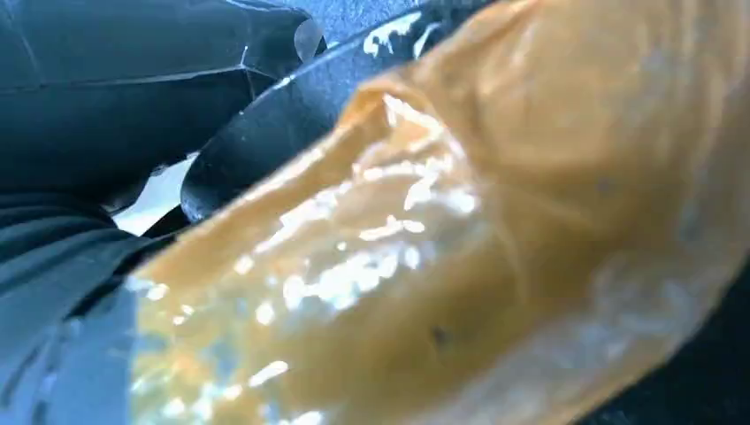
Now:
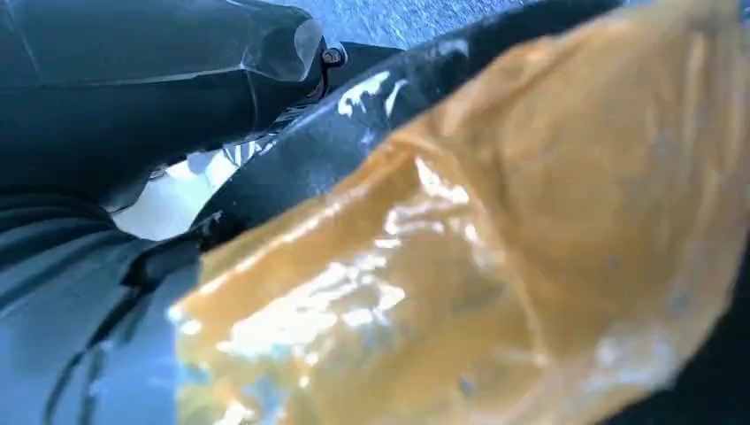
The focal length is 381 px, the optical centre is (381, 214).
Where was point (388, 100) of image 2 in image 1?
[418, 43]
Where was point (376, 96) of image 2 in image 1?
[405, 37]
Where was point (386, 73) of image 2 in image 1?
[419, 13]
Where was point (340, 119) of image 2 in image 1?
[363, 59]
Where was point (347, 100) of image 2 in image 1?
[373, 38]
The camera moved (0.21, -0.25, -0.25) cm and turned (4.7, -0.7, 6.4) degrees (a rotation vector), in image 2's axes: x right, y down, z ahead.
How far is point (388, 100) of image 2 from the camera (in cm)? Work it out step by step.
Same point in image 1: (418, 43)
Lens distortion: small
Corrected for the turn = (418, 43) rotated by (-4.7, 0.7, -6.4) degrees = (404, 76)
Parallax in y = 76 − 100 = -24 px
Pixels from centre = 76 − 214 = -138 px
Depth = (focal length × move down − pixels from centre × move ahead) / parallax = (381 × (-0.25) − (-138) × (-0.25)) / (-24) = (-95.25 − 34.5) / (-24) = -129.75 / (-24) = 5.4 cm
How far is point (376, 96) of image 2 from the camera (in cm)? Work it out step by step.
Same point in image 1: (405, 37)
Lens distortion: small
Corrected for the turn = (405, 37) rotated by (-4.7, 0.7, -6.4) degrees = (391, 72)
Parallax in y = 72 − 96 = -24 px
Pixels from centre = 72 − 214 = -142 px
Depth = (focal length × move down − pixels from centre × move ahead) / parallax = (381 × (-0.25) − (-142) × (-0.25)) / (-24) = (-95.25 − 35.5) / (-24) = -130.75 / (-24) = 5.4 cm
